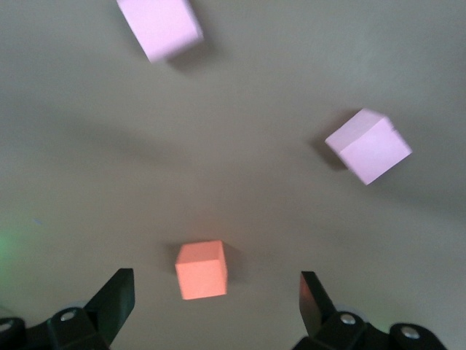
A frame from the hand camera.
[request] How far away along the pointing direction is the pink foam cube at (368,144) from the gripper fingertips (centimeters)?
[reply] Roughly 18 cm ahead of the tips.
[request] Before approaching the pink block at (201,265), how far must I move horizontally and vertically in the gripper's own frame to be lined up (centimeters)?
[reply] The alignment correction needed for the pink block at (201,265) in the tool frame is 4 cm to the left and 8 cm down.
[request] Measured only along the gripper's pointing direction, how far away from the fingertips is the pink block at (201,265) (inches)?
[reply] I'd say 9 in.
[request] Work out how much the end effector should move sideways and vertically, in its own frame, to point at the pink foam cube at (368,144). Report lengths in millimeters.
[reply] Aligning the claw with the pink foam cube at (368,144) in the tool frame takes 168 mm to the right and 88 mm up.
